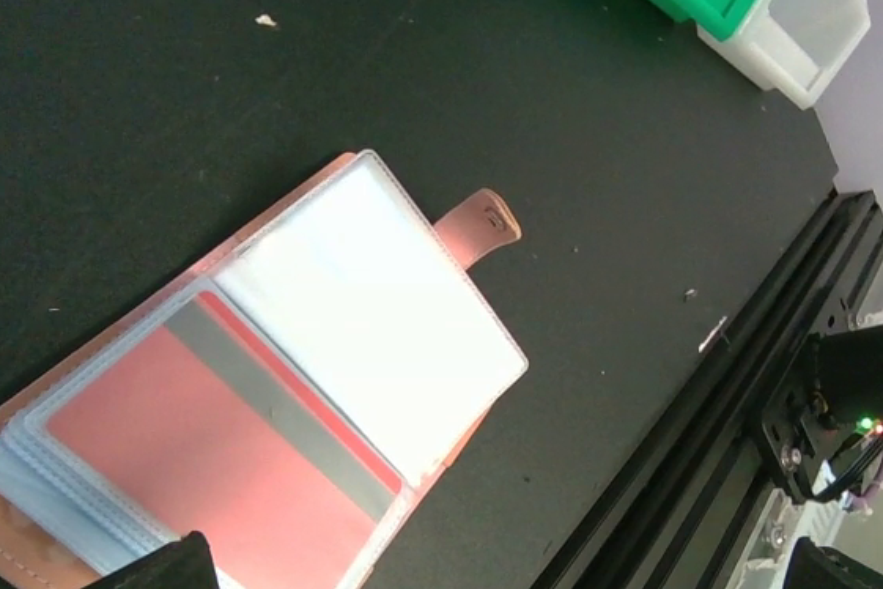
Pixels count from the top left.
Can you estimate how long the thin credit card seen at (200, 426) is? 8.5cm
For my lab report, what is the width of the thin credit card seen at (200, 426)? 5.3cm
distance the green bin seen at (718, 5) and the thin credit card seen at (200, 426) 38.4cm
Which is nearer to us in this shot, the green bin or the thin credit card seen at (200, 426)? the thin credit card
